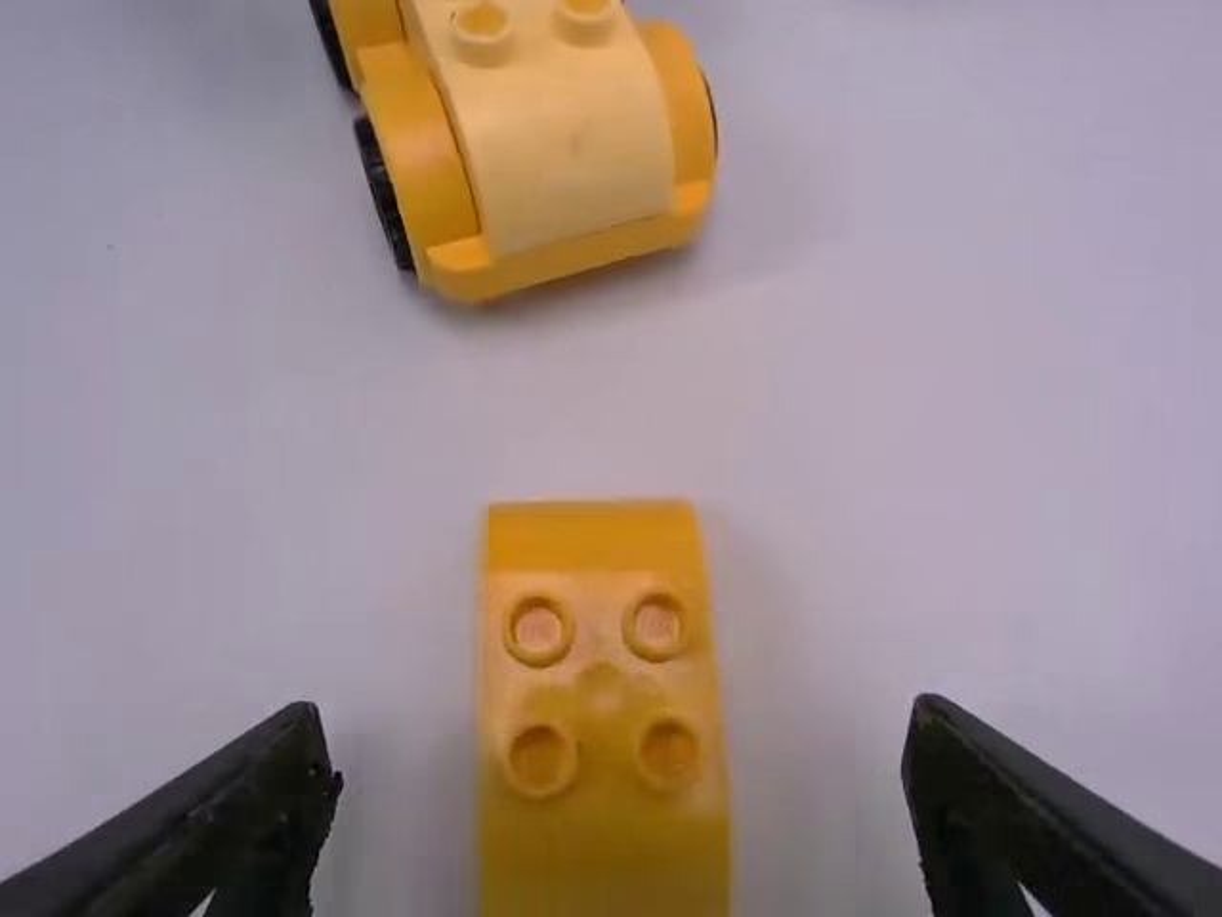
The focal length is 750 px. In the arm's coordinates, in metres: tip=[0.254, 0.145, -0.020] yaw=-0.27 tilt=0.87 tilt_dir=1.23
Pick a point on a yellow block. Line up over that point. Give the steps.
Yellow block: at (604, 788)
Where the gripper would land: (618, 742)
Error right in the picture ≈ -0.003 m
Error up in the picture ≈ -0.006 m
Picture right, in the arm's axes = (cos(yaw), sin(yaw)) = (cos(-0.27), sin(-0.27)) = (0.964, -0.267)
Picture up, in the arm's axes = (-sin(yaw), cos(yaw)) = (0.267, 0.964)
Move = error right × picture right + error up × picture up = -0.003 × (0.964, -0.267) + (-0.006) × (0.267, 0.964) = (-0.004, -0.005) m
Target = tip + move = (0.254, 0.145) + (-0.004, -0.005) = (0.250, 0.140) m
Length of the move = √((-0.004)² + (-0.005)²) = 0.006 m
Already lined up (within 0.02 m)? 0.006 < 0.02, so yes
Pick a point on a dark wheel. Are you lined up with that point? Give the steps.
Dark wheel: at (367, 142)
Where the gripper would land: (618, 742)
Error right in the picture ≈ -0.041 m
Error up in the picture ≈ 0.090 m
Picture right, in the arm's axes = (cos(yaw), sin(yaw)) = (cos(-0.27), sin(-0.27)) = (0.964, -0.267)
Picture up, in the arm's axes = (-sin(yaw), cos(yaw)) = (0.267, 0.964)
Move = error right × picture right + error up × picture up = -0.041 × (0.964, -0.267) + 0.090 × (0.267, 0.964) = (-0.015, 0.098) m
Target = tip + move = (0.254, 0.145) + (-0.015, 0.098) = (0.239, 0.243) m
Length of the move = √((-0.015)² + 0.098²) = 0.099 m
Lined up (within 0.02 m)? 0.099 ≥ 0.02, so no
